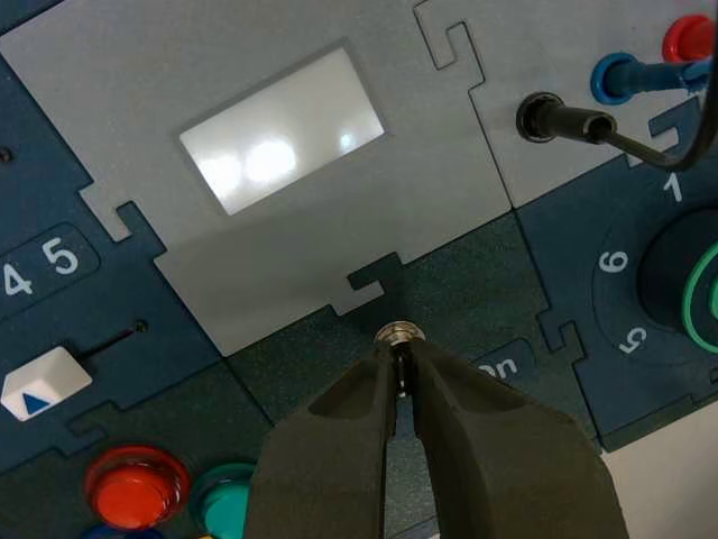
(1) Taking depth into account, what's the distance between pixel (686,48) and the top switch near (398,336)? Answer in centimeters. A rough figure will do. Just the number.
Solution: 11
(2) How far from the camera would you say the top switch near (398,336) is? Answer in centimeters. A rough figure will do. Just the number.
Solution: 14
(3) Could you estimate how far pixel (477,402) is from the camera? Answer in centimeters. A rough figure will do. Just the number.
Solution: 9
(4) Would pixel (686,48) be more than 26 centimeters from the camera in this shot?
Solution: Nope.
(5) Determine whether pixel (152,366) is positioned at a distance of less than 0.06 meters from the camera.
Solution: Nope.
